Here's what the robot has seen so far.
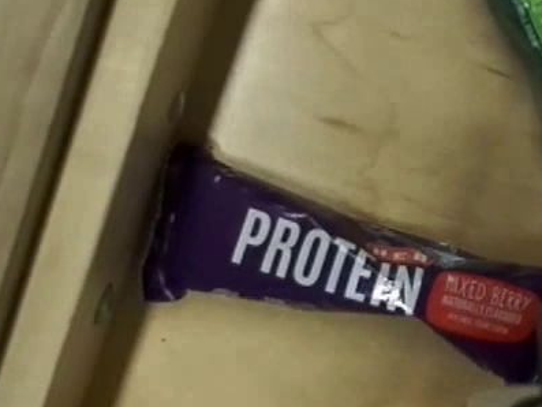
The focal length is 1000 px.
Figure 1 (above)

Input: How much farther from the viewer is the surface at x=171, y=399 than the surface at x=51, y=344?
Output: 104 mm
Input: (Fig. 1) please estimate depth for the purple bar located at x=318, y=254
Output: 305 mm
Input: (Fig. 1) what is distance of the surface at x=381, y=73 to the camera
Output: 312 mm
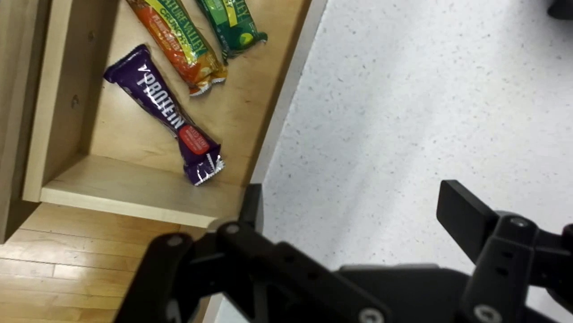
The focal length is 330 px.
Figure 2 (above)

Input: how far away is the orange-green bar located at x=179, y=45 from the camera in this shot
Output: 312 mm
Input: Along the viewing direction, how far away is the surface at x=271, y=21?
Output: 348 mm
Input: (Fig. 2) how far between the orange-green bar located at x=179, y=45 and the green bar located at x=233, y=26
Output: 54 mm
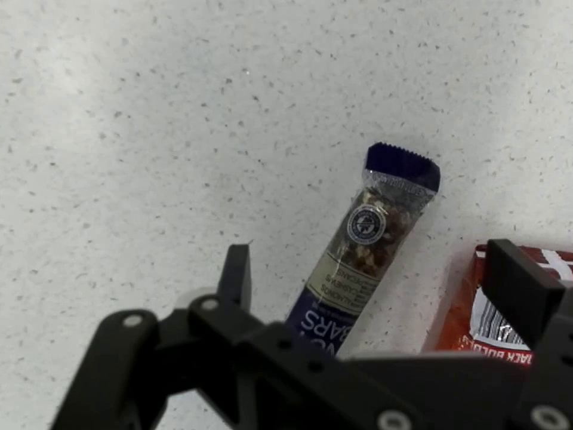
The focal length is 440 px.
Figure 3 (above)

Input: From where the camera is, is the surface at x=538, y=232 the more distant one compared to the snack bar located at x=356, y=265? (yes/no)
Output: yes
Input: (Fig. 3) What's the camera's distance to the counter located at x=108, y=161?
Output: 200 mm
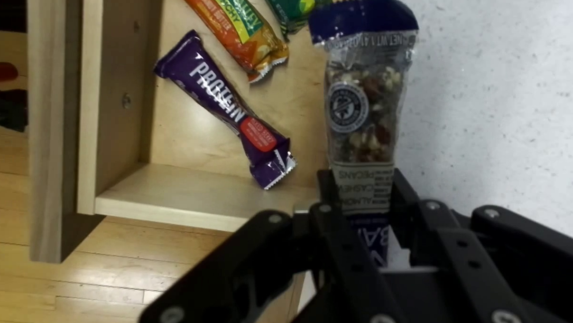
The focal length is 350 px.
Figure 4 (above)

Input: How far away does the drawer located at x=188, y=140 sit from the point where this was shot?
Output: 334 mm
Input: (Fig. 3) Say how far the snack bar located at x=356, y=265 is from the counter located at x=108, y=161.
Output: 131 mm
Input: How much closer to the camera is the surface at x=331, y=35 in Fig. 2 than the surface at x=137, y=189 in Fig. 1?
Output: 52 mm
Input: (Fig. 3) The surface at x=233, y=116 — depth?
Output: 205 mm
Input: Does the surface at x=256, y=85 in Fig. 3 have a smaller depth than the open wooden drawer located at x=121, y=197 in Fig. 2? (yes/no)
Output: yes
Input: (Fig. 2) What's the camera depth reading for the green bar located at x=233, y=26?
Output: 317 mm
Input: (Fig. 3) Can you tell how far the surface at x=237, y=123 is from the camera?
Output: 207 mm
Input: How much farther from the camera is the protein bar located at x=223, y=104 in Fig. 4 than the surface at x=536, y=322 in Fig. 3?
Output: 172 mm
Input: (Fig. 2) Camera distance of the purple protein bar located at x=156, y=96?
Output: 321 mm
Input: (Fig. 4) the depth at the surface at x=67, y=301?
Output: 1186 mm
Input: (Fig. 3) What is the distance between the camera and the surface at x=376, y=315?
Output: 262 mm
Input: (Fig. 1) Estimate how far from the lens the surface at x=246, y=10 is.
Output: 311 mm
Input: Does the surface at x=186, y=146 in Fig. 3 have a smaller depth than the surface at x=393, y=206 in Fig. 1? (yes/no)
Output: yes
